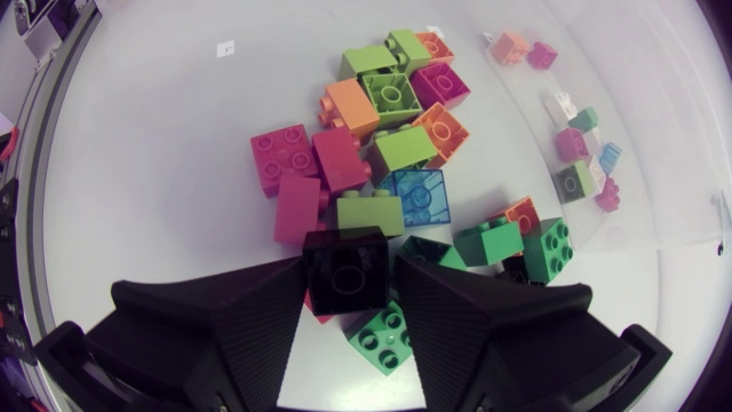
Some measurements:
distance from camera to the black brick near x=344, y=266: 3.8 in
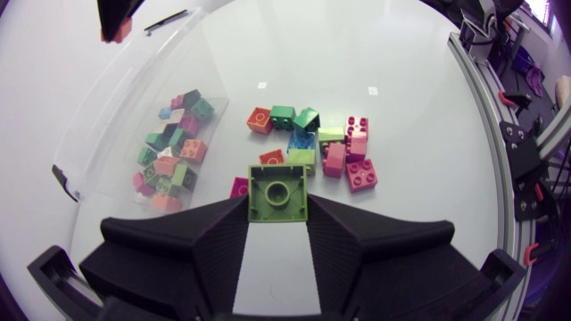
distance from camera to the light green duplo brick near x=277, y=193: 4.1 in
